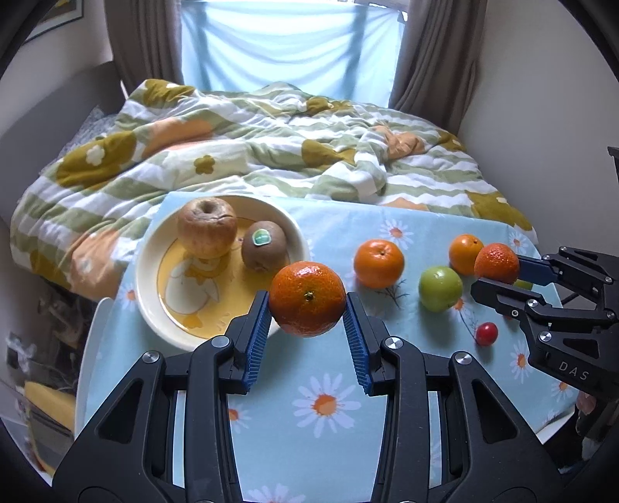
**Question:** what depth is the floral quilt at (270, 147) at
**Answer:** Approx. 694mm

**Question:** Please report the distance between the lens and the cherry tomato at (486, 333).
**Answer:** Approx. 209mm

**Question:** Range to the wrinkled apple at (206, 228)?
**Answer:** Approx. 221mm

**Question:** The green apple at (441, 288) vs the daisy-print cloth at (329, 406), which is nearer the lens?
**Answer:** The daisy-print cloth

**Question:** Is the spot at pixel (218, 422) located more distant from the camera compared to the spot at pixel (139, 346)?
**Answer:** No

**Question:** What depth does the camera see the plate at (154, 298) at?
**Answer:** Approx. 218mm

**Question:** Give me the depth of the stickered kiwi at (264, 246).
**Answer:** Approx. 241mm

